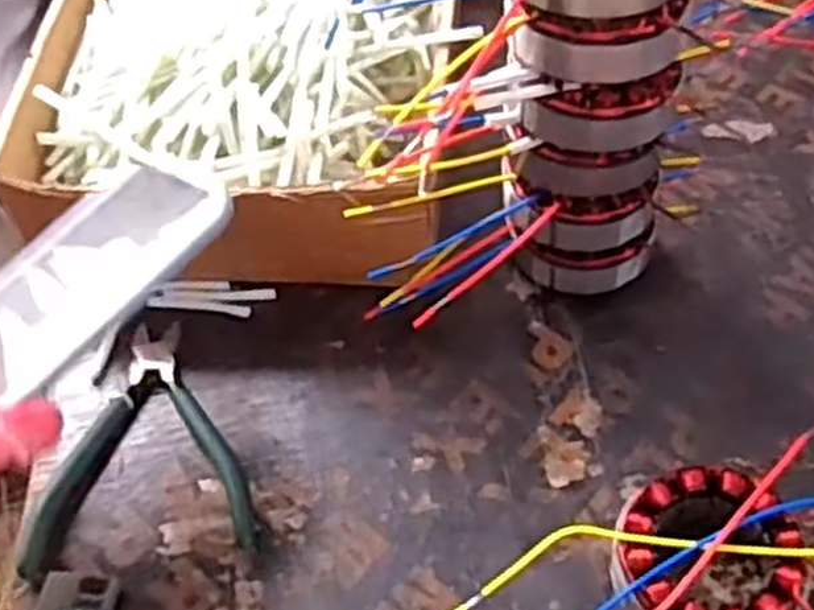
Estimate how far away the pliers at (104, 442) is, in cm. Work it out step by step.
Edges: (177, 327), (28, 583)
Actual size across the view: about 15.6 cm
Apparent size = sqrt((177 - 28)^2 + (583 - 327)^2) = 296 px
Focal length: about 1040 px
Depth = focal length * actual size / apparent size = 1040 * 15.6 / 296 = 54.8 cm
